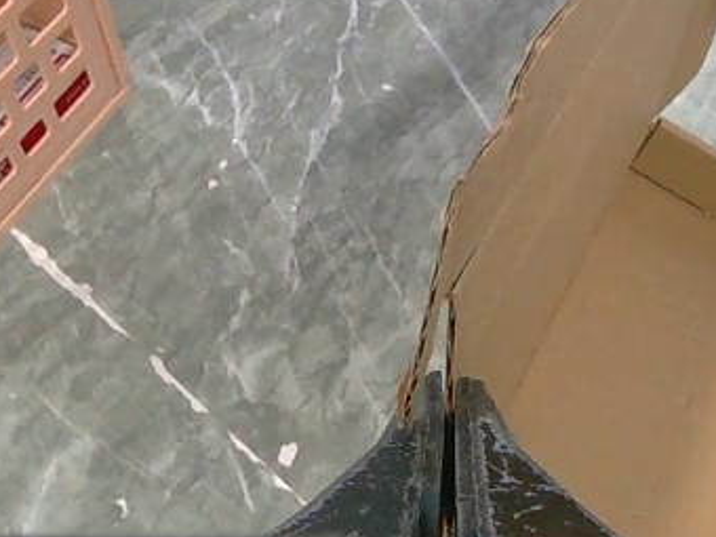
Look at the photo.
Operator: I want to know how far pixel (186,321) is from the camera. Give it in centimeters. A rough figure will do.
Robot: 32cm.
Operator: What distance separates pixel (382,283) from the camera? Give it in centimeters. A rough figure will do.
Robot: 34cm.
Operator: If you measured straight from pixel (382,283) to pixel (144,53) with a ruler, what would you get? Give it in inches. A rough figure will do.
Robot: 6in.
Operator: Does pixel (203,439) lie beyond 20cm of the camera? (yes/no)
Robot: Yes.
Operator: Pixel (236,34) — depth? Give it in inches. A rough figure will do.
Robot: 16in.
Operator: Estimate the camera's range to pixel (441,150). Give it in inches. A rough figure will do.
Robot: 15in.
